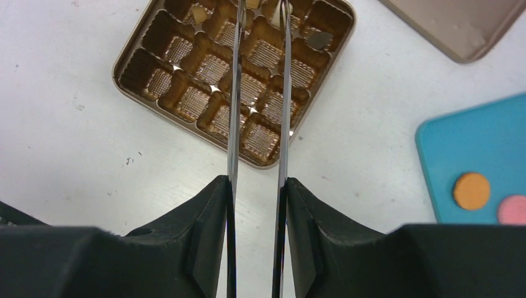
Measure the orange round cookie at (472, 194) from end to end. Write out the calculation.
Actual span ≈ 4.3 cm
Edges: (472, 172), (472, 210)
Apparent span = 210 - 172 = 38 px
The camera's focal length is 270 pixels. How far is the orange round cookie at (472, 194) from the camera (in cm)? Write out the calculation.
Depth = focal length × actual span / apparent span = 270 × 4.3 / 38 = 30.6 cm
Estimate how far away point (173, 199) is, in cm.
31.1
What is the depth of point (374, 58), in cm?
31.5
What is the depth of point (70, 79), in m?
0.308
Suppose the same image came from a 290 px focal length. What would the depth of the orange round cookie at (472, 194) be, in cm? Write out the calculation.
Depth = focal length × actual span / apparent span = 290 × 4.3 / 38 = 32.8 cm
